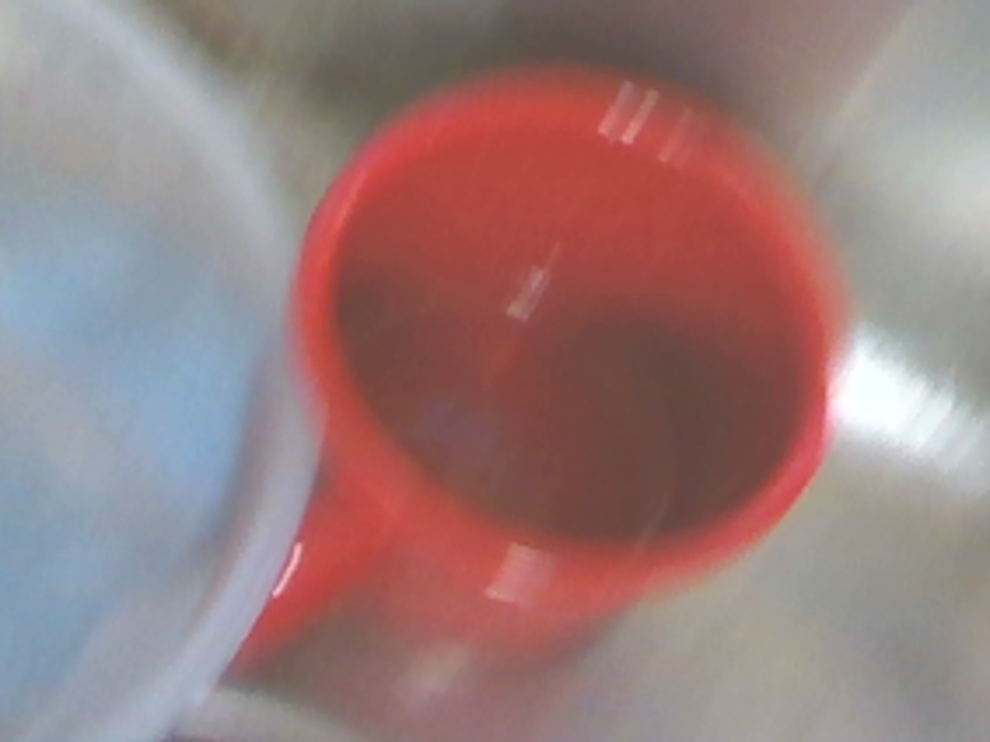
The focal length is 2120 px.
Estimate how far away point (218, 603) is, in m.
0.294
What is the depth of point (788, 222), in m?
0.354
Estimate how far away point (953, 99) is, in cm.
36.5
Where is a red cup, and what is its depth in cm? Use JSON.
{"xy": [568, 313], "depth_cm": 39.4}
